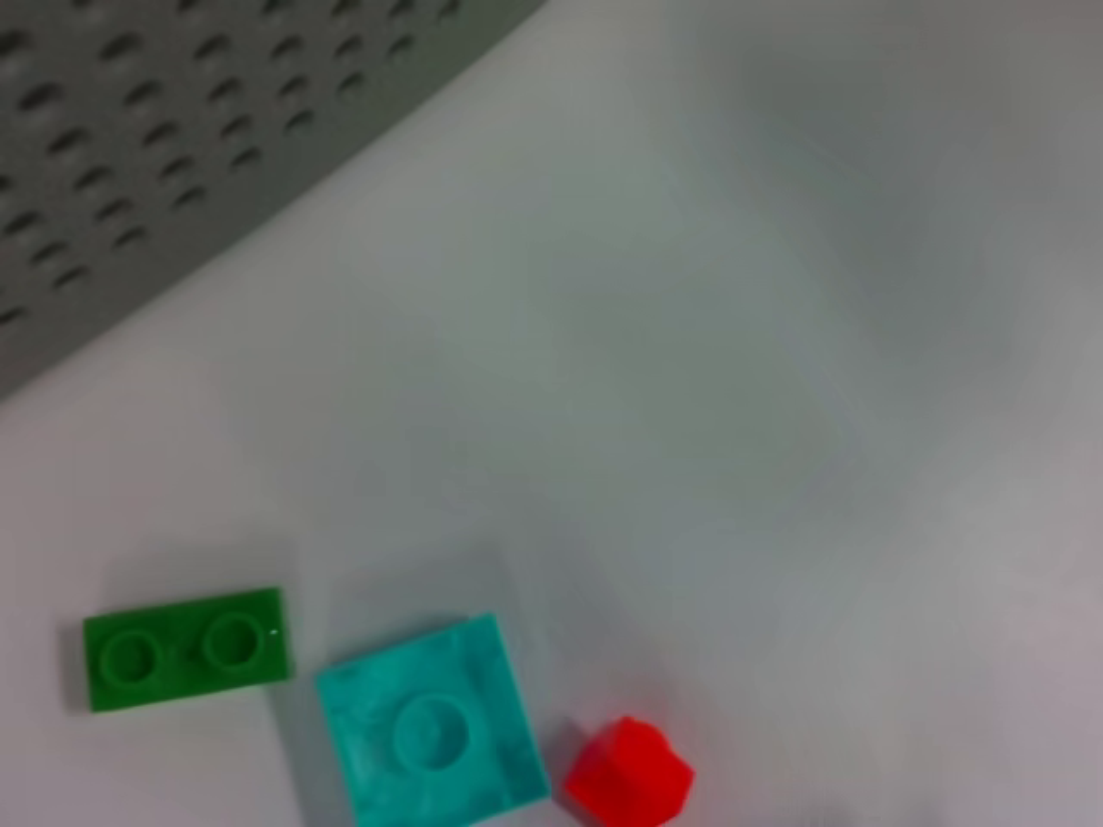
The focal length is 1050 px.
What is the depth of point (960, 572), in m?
0.202
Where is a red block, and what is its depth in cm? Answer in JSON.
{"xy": [629, 772], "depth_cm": 17.5}
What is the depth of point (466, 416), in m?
0.194
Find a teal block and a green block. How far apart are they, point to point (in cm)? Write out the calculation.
Teal block: pixel (433, 726), depth ≈ 17.7 cm
Green block: pixel (186, 648), depth ≈ 17.3 cm
Difference in the image plane ≈ 4.2 cm
Depth difference = 17.7 − 17.3 = 0.4 cm
Straight-line distance = √(difference in the image plane² + depth difference²) = √(4.2² + 0.4²) = 4.2 cm
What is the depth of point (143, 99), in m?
0.126
